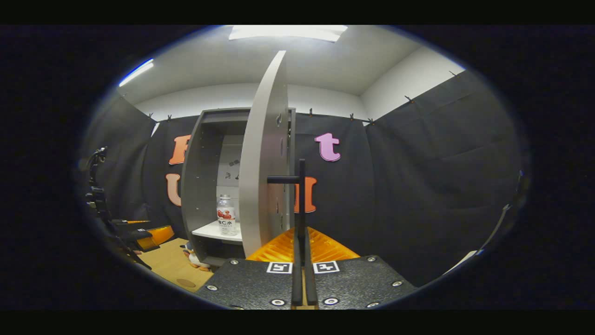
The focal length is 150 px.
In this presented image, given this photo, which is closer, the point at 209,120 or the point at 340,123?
the point at 209,120

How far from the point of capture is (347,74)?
1662 mm

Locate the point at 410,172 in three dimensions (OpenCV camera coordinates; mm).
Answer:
(729, 12, 770)

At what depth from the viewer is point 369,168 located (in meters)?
1.076

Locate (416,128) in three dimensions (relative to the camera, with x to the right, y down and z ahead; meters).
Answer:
(0.792, -0.327, 0.721)

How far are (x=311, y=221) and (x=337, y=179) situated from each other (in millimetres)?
377

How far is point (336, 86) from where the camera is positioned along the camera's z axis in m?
1.995

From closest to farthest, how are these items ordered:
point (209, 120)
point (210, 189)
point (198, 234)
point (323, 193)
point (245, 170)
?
point (245, 170) → point (198, 234) → point (209, 120) → point (210, 189) → point (323, 193)

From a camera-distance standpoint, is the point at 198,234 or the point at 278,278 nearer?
the point at 278,278

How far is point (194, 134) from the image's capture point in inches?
18.13

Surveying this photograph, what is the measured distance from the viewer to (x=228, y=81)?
168.8 centimetres

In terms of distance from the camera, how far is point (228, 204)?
493 millimetres

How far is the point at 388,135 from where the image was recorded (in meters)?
0.976

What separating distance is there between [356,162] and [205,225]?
3.617 ft

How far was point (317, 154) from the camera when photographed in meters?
1.067

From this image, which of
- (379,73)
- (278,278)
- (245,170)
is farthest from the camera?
(379,73)

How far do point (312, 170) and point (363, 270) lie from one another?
97.9 cm

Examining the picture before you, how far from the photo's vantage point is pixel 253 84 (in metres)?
1.817

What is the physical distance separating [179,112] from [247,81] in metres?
1.165

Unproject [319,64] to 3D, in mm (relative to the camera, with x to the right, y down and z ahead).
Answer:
(288, -1642, 1517)

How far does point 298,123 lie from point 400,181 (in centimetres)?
91.7

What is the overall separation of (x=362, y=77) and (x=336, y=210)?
7.133 feet

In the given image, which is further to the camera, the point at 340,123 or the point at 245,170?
the point at 340,123
